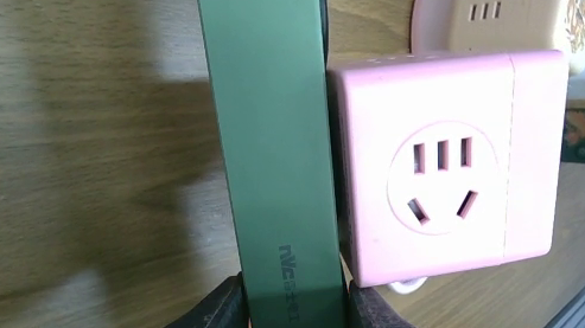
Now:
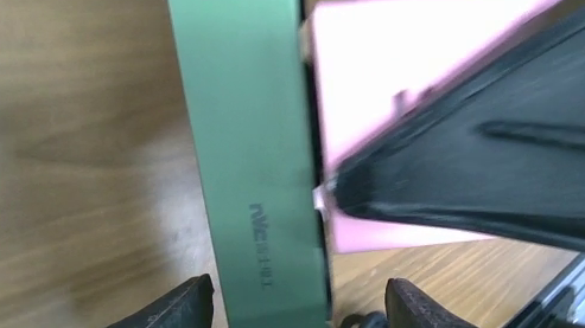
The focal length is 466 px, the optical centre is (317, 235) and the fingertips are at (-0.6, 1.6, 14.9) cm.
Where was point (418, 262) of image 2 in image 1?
[435, 308]
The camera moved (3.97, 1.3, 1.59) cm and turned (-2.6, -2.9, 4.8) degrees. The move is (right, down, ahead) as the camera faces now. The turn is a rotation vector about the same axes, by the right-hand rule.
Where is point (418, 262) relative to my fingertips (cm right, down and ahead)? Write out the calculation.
In image 1: (435, 308)
Lens distortion: small
Corrected for the turn = (435, 308) rotated by (2.6, 2.9, -4.8) degrees = (465, 276)
Shift in x = 465 - 418 = 47 px
Pixels from centre = 465 - 317 = 148 px
Depth = (focal length * move right - pixels from centre * move ahead) / shift = (466 * 3.97 - 148 * 1.59) / 47 = (1850.02 - 235.32) / 47 = 1614.7 / 47 = 34.4 cm
Right of the camera = (x - centre x) * depth / focal length = (418 - 317) * 34.4 / 466 = 7.5 cm
Down from the camera = (y - centre y) * depth / focal length = (262 - 235) * 34.4 / 466 = 2.0 cm
From the fingertips = (right, down, depth) - fingertips = (7.5, 2.0, 34.4) - (-0.6, 1.6, 14.9) = (8.1, 0.4, 19.5) cm
If I closed now, would that point be between the fingertips? no
